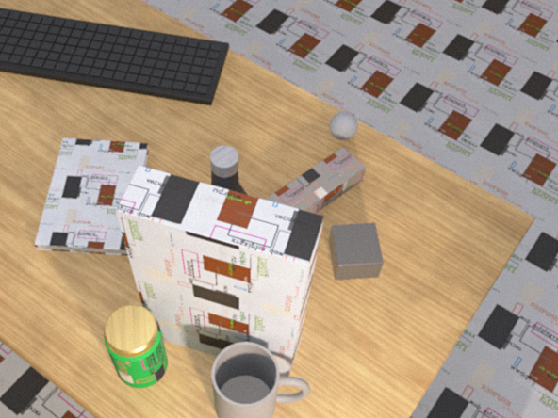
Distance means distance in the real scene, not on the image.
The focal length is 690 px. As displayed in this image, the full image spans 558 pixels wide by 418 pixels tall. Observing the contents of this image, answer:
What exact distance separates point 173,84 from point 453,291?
0.521 metres

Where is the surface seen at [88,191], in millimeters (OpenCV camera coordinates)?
(-267, -24, 961)

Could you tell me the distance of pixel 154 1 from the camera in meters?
2.551

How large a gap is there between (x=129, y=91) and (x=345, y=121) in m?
0.341

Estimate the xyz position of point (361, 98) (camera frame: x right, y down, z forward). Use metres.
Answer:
(0.274, -0.368, 2.331)

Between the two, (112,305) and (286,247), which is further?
(112,305)

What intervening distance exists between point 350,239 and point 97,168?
37.3 cm

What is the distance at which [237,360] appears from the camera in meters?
0.789

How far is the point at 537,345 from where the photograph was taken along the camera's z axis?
1.866m

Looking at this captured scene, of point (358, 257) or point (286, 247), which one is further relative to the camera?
point (358, 257)

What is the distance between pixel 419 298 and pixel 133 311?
378mm

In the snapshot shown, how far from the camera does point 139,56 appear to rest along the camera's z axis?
43.72 inches

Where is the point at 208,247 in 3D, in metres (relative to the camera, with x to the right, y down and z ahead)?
(-0.064, 0.035, 0.628)

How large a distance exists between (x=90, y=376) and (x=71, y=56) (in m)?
0.531

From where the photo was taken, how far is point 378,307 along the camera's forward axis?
2.952ft

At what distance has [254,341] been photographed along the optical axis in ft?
2.544

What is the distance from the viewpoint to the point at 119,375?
0.807 meters

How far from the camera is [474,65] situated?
2.440 meters

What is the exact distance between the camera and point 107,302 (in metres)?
0.884

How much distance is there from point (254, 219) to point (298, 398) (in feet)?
0.883
